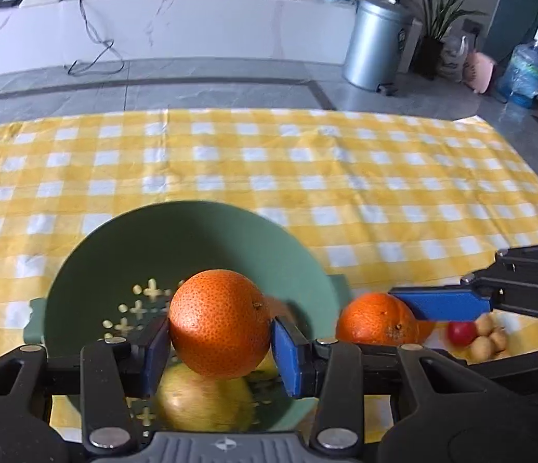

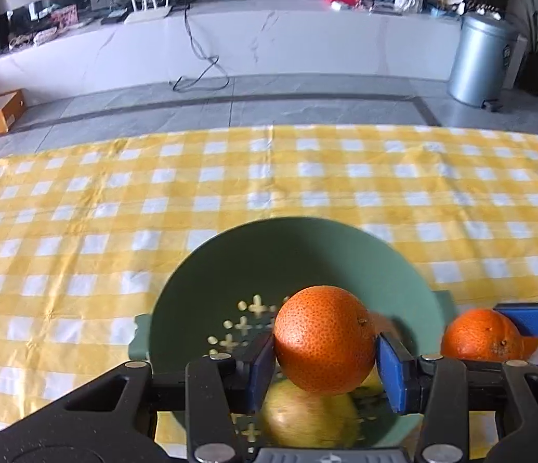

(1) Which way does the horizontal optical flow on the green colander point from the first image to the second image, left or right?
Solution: right
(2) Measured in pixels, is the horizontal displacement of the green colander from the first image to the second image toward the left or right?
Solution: right
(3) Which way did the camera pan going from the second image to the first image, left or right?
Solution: right
